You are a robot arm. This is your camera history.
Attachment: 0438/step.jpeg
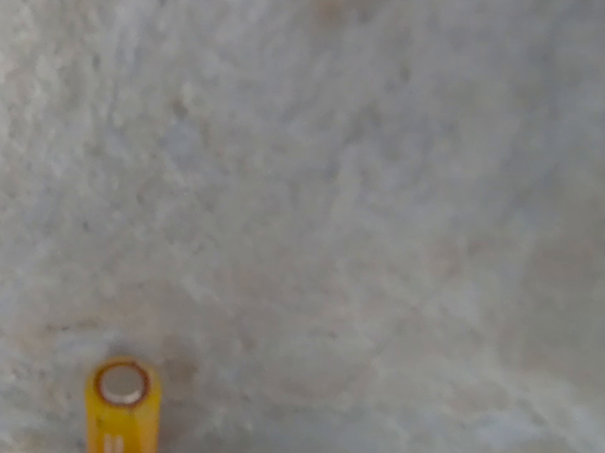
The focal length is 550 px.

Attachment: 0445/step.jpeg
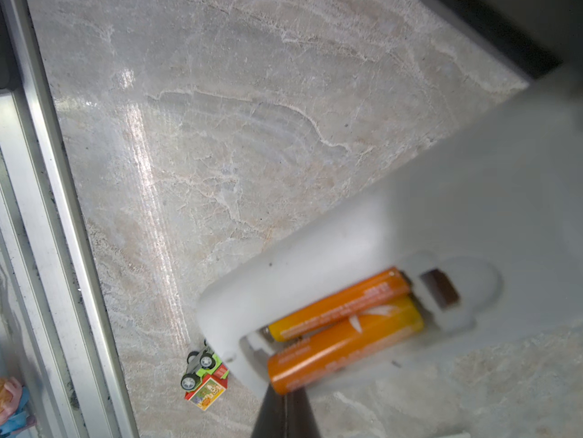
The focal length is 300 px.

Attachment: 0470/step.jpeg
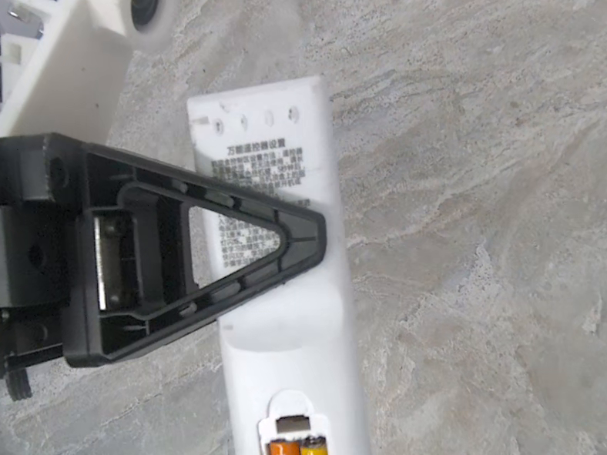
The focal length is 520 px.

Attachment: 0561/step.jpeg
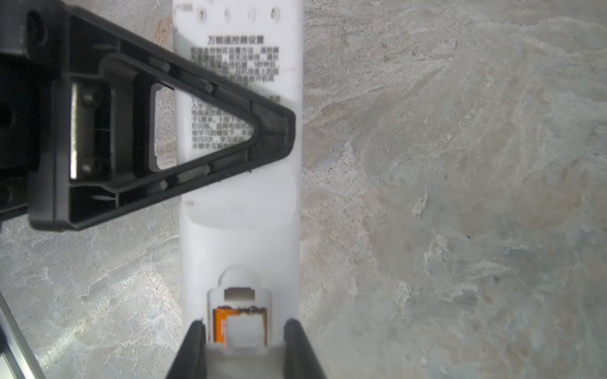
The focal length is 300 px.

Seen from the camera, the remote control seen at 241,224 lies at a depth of 111 mm.
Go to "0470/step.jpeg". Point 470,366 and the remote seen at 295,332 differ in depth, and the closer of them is the remote seen at 295,332.
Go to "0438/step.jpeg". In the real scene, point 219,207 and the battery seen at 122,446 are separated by 36 mm, point to point.
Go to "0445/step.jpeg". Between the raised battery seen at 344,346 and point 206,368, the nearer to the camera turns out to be the raised battery seen at 344,346.
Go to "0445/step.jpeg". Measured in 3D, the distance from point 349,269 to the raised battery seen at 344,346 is 21 mm.
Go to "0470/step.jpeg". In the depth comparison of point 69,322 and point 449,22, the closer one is point 69,322.
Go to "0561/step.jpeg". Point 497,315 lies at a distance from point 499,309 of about 5 mm.
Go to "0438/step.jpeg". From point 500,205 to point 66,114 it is 52 mm.
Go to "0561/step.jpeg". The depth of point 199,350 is 77 mm.
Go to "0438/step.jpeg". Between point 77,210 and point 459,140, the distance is 44 mm.
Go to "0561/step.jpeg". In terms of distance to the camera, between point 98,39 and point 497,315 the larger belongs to point 497,315.
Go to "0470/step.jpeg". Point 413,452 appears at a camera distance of 317 mm.
